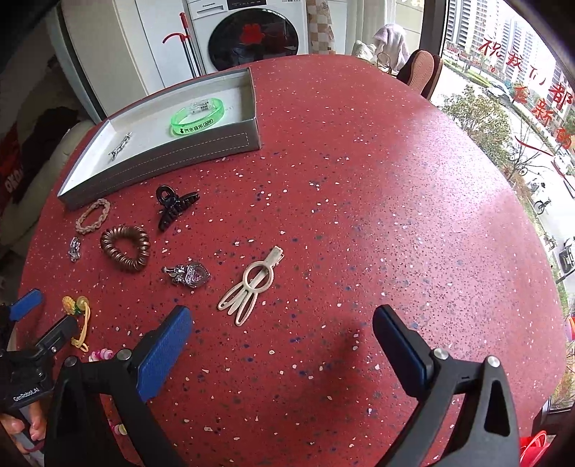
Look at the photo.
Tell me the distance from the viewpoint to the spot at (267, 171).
Roughly 19.1 cm.
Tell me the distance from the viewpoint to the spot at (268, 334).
Roughly 12.6 cm.
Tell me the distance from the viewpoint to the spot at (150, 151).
Roughly 17.6 cm.
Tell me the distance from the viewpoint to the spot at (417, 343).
Roughly 7.2 cm.
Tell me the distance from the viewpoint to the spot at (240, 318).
Roughly 13.2 cm.
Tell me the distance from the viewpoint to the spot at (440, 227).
Roughly 14.9 cm.
